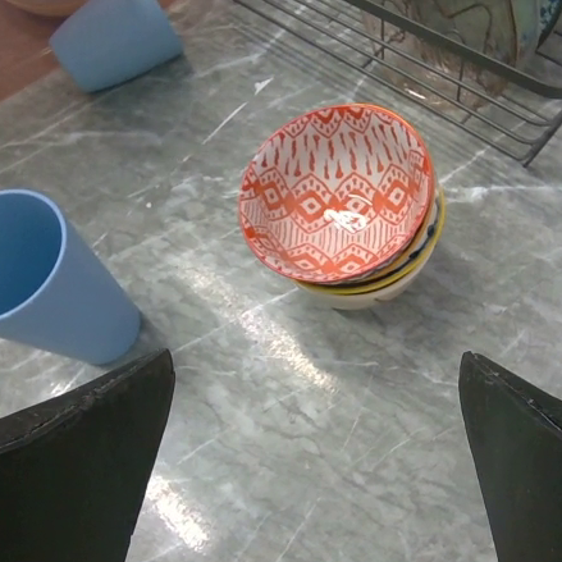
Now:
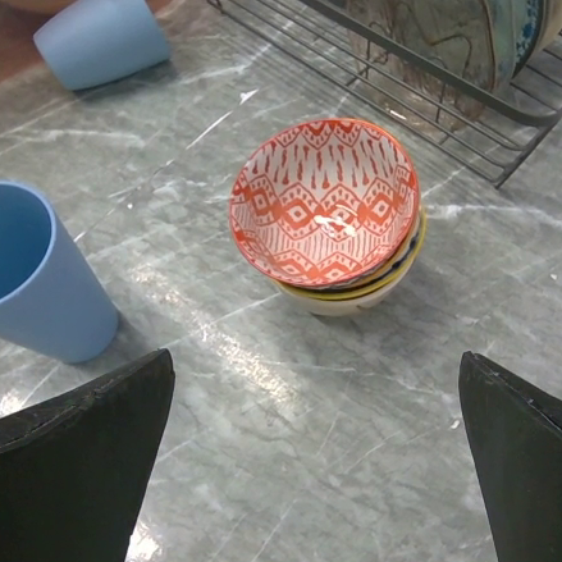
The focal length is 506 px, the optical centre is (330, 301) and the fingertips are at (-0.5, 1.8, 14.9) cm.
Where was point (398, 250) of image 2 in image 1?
[414, 239]
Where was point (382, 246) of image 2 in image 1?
[398, 236]
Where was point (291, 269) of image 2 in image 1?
[305, 264]
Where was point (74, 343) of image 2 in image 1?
[96, 345]
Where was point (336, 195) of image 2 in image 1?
[350, 184]
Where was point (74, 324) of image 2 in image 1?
[94, 327]
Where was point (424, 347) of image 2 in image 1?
[450, 338]
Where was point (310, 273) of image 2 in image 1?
[325, 267]
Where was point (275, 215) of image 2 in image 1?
[288, 209]
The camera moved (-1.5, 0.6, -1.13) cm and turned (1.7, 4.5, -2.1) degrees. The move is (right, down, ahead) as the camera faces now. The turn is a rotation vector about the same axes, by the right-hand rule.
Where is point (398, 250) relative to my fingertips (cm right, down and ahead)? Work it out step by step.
In image 1: (414, 239)
Lens distortion: small
With the camera's turn undone = (414, 239) rotated by (-1.7, -4.5, 2.1) degrees = (375, 257)
Disparity in x = 375 - 398 = -23 px
Pixels from centre = 375 - 330 = 45 px
Depth = (focal length × move right - pixels from centre × move ahead) / disparity = (506 × (-1.5) - 45 × (-1.13)) / (-23) = (-759 - (-50.85)) / (-23) = -708.15 / (-23) = 30.8 cm
Right of the camera = (x - centre x) × depth / focal length = (398 - 330) × 30.8 / 506 = 4.1 cm
Down from the camera = (y - centre y) × depth / focal length = (250 - 301) × 30.8 / 506 = -3.1 cm
From the fingertips = (right, down, depth) - fingertips = (4.1, -3.1, 30.8) - (-0.5, 1.8, 14.9) = (4.6, -4.9, 15.9) cm
Would the fingertips close on that exact spot? no
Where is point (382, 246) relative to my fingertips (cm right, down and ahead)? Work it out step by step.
In image 1: (398, 236)
Lens distortion: small
With the camera's turn undone = (398, 236) rotated by (-1.7, -4.5, 2.1) degrees = (360, 253)
Disparity in x = 360 - 382 = -22 px
Pixels from centre = 360 - 330 = 30 px
Depth = (focal length × move right - pixels from centre × move ahead) / disparity = (506 × (-1.5) - 30 × (-1.13)) / (-22) = (-759 - (-33.9)) / (-22) = -725.1 / (-22) = 33.0 cm
Right of the camera = (x - centre x) × depth / focal length = (382 - 330) × 33.0 / 506 = 3.4 cm
Down from the camera = (y - centre y) × depth / focal length = (246 - 301) × 33.0 / 506 = -3.6 cm
From the fingertips = (right, down, depth) - fingertips = (3.4, -3.6, 33.0) - (-0.5, 1.8, 14.9) = (3.9, -5.4, 18.1) cm
Would the fingertips close on that exact spot? no
